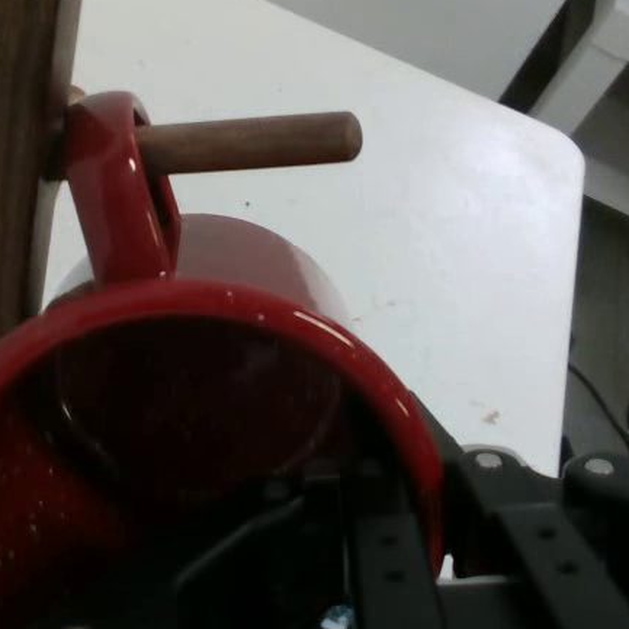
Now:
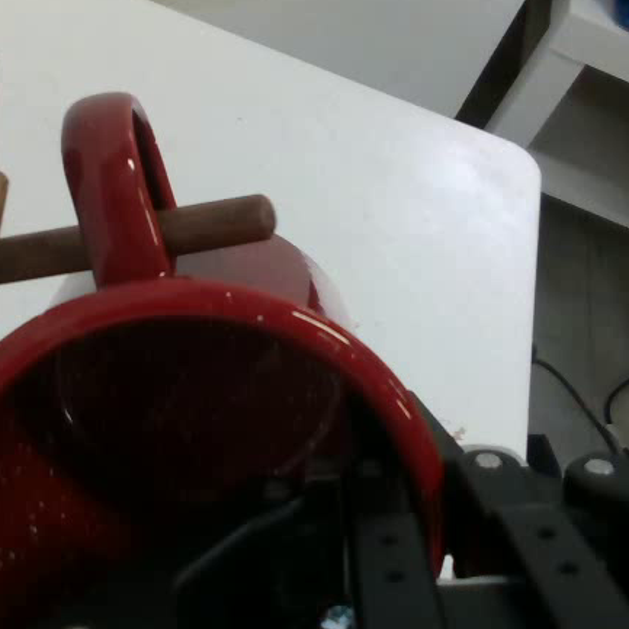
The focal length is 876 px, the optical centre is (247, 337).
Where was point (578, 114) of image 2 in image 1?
[617, 112]
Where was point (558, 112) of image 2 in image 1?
[596, 111]
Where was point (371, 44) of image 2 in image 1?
[411, 30]
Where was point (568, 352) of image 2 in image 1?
[593, 354]
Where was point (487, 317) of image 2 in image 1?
[525, 303]
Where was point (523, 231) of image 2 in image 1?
[565, 219]
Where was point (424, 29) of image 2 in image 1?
[467, 17]
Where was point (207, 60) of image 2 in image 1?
[251, 30]
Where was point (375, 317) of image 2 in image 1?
[412, 296]
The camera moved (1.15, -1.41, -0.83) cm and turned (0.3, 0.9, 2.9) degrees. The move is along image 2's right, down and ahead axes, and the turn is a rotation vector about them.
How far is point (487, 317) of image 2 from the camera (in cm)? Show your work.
Match in image 1: (525, 303)
Lens distortion: small
Without the rotation = (525, 303) rotated by (-0.3, -0.9, -2.9) degrees = (508, 294)
Shift in y = 294 − 317 = -23 px
Pixels from centre = 294 − 337 = -43 px
Depth = (focal length × move down − pixels from centre × move ahead) / shift = (876 × (-1.41) − (-43) × (-0.83)) / (-23) = (-1235.16 − 35.69) / (-23) = -1270.85 / (-23) = 55.3 cm
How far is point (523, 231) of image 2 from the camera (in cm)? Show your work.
Match in image 1: (565, 219)
Lens distortion: small
Without the rotation = (565, 219) rotated by (-0.3, -0.9, -2.9) degrees = (543, 209)
Shift in y = 209 − 231 = -22 px
Pixels from centre = 209 − 337 = -128 px
Depth = (focal length × move down − pixels from centre × move ahead) / shift = (876 × (-1.41) − (-128) × (-0.83)) / (-22) = (-1235.16 − 106.24) / (-22) = -1341.4 / (-22) = 61.0 cm
